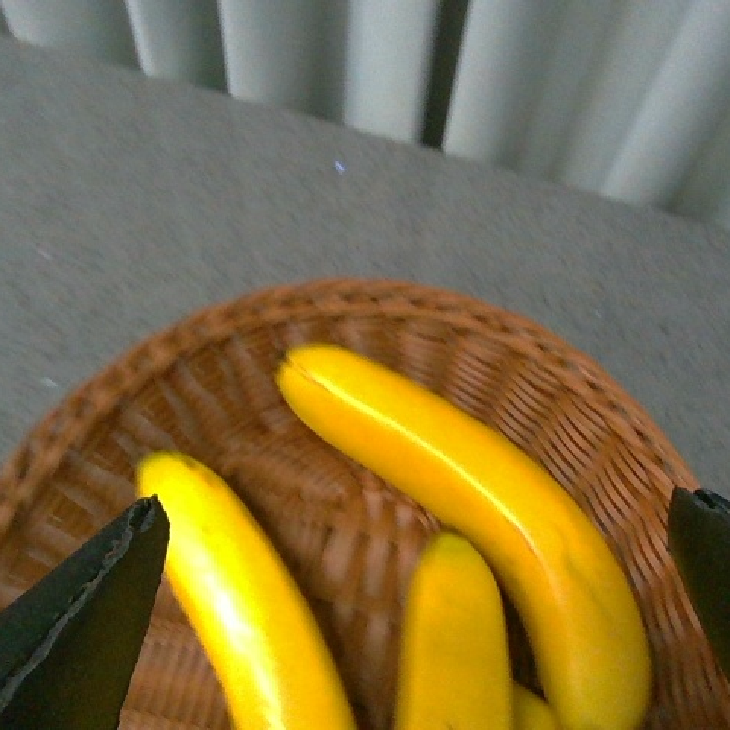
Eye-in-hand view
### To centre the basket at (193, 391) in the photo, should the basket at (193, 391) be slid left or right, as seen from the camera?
Right.

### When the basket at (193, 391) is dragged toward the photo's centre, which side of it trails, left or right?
Left.

